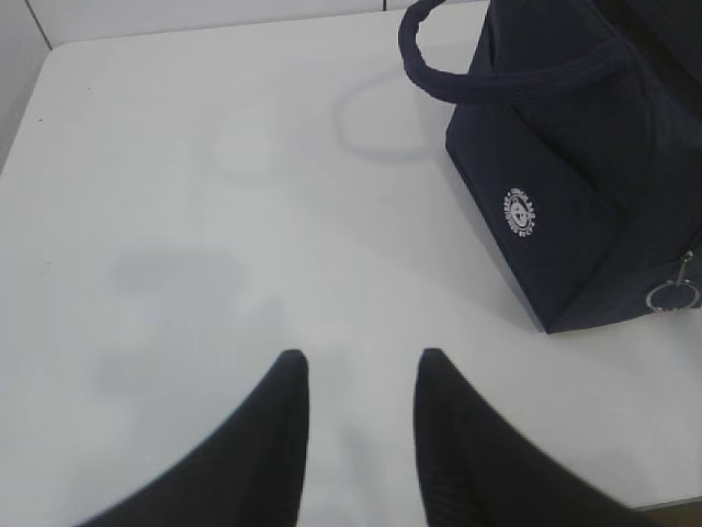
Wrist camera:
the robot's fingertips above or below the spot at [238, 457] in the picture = above
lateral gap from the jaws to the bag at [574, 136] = 130 mm right
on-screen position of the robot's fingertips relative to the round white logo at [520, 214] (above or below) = below
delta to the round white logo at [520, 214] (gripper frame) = 121 mm right / 49 mm down / 281 mm forward
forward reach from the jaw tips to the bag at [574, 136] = 227 mm
